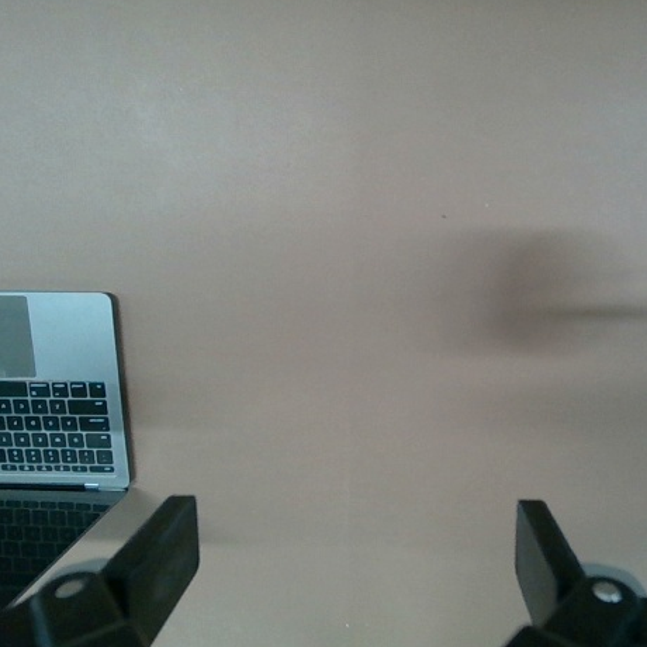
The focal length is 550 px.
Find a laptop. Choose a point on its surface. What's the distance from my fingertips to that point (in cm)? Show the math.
Where the fingertips would meet: pixel (361, 511), depth ≈ 16.4 cm
Laptop: pixel (35, 440), depth ≈ 56.6 cm
Forward = object depth − fingertip depth = 56.6 − 16.4 = 40.2 cm
Right of the fingertips ≈ -36.8 cm
Down from the fingertips ≈ 7.5 cm
Distance = √(forward² + right² + down²) = √(40.2² + (-36.8)² + 7.5²) = 55.0 cm
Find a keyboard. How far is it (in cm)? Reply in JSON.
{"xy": [4, 426], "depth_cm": 56.3}
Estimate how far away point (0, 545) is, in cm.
47.9
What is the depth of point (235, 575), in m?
0.60
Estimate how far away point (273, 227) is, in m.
0.53
